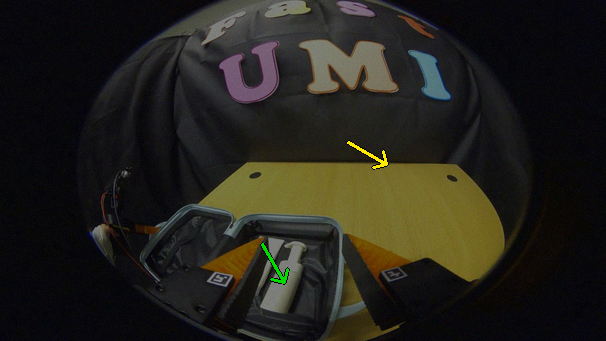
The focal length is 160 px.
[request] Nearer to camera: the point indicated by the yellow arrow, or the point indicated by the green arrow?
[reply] point indicated by the green arrow
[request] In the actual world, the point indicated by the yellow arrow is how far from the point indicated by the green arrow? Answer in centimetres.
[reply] 65
